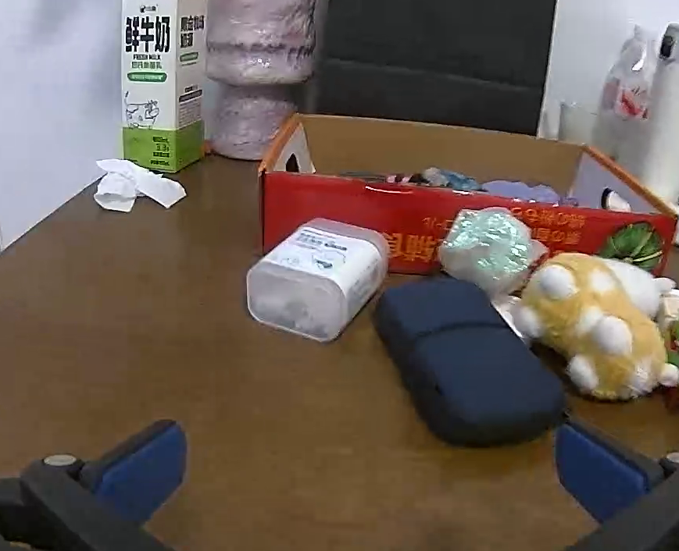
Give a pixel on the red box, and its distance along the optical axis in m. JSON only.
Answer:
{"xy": [347, 218], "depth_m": 0.414}

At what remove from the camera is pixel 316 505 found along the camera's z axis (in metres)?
0.235

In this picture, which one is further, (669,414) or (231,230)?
(231,230)

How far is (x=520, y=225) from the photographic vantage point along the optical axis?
367mm

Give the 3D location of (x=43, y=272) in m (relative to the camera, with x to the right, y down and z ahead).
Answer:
(-0.223, -0.003, 0.400)

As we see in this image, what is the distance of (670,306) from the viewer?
0.349m

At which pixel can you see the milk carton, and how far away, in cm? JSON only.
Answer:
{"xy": [163, 66], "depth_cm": 56.6}

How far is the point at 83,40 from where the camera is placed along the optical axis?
0.737 metres

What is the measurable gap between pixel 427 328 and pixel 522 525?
4.88 inches

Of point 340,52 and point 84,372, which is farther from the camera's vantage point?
point 340,52

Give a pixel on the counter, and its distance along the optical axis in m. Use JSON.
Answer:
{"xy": [81, 320], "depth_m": 0.349}

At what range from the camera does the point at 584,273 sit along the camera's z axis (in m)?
0.321

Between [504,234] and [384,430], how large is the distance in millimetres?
154

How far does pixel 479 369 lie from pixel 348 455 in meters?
0.079

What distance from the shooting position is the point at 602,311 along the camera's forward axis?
11.85 inches

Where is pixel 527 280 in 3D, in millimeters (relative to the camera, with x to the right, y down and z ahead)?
(122, 3, 365)

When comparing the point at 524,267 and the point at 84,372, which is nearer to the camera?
the point at 84,372

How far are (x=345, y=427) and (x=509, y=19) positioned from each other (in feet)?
1.607

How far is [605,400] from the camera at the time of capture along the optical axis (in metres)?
0.308

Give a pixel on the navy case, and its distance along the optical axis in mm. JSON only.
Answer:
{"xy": [468, 364], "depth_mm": 290}

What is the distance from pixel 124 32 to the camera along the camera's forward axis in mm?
559
